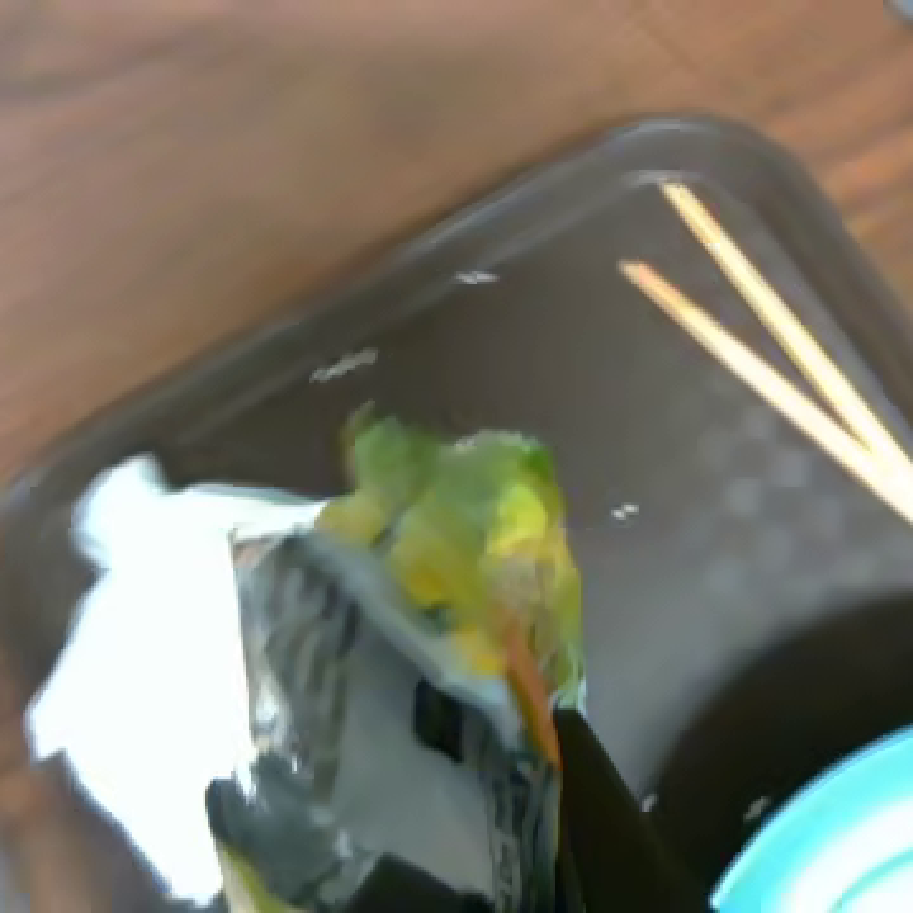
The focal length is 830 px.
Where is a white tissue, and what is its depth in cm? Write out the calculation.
Pixel: (138, 711)
Edges: (115, 818), (203, 487)
Apparent size = √((203 - 115)² + (818 - 487)²) = 342 px
True size ≈ 10.4 cm
Distance from the camera = focal length · true size / apparent size = 830 · 10.4 / 342 = 25.2 cm
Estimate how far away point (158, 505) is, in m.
0.253
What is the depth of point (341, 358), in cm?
27.5
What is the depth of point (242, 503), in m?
0.259
